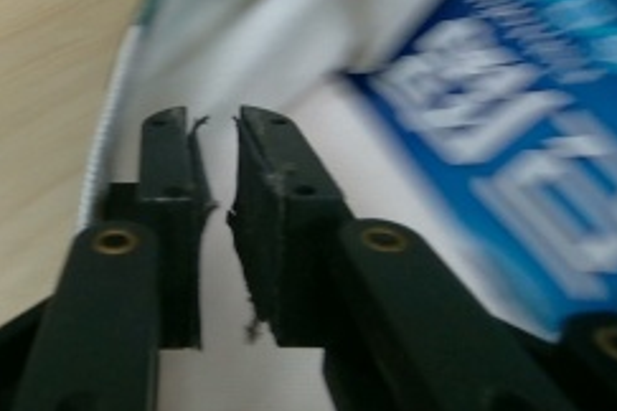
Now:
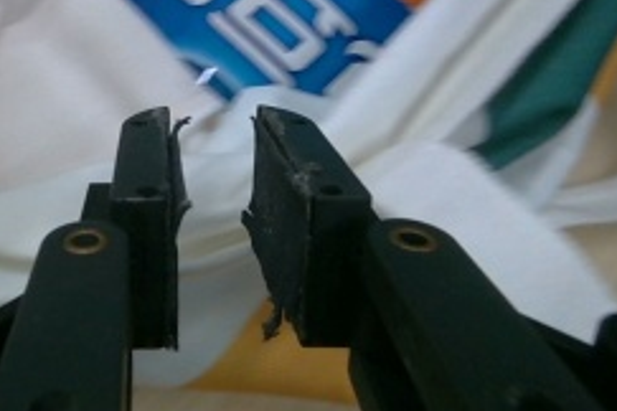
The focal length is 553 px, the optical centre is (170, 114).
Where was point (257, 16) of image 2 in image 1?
[540, 189]
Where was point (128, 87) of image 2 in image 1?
hidden
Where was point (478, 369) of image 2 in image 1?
on the gripper
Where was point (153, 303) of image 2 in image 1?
on the gripper
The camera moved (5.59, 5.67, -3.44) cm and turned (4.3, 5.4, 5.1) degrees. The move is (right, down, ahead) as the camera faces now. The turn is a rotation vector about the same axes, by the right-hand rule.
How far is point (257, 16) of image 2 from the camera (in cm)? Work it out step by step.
In image 1: (540, 189)
Lens distortion: small
Without the rotation = (540, 189) rotated by (-4.3, -5.4, -5.1) degrees = (479, 197)
Parallax in x = 479 − 257 = 222 px
Pixels from centre = 479 − 170 = 309 px
Depth = (focal length × move right − pixels from centre × move ahead) ÷ parallax = (553 × 5.59 − 309 × (-3.44)) ÷ 222 = (3091.27 − (-1062.96)) ÷ 222 = 4154.23 ÷ 222 = 18.7 cm
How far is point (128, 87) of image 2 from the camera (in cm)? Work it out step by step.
In image 1: hidden, so can't triangulate
Depth by eye ≈ 16.8 cm
